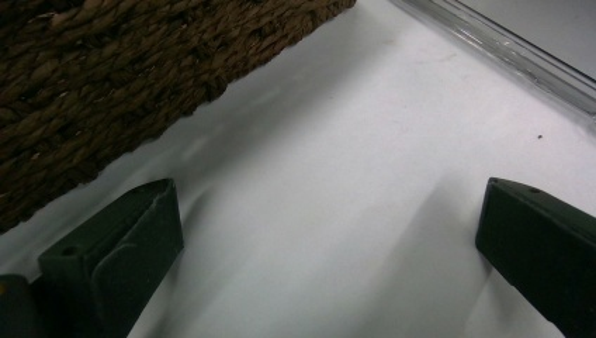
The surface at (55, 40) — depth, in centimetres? 7.1cm.
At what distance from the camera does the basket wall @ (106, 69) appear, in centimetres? 8.2cm.
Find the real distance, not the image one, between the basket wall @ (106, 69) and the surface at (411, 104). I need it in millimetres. 103mm.
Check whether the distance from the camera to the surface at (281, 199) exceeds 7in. No.
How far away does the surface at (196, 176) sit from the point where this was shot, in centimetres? 10.4cm.
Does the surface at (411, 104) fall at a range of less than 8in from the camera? Yes.
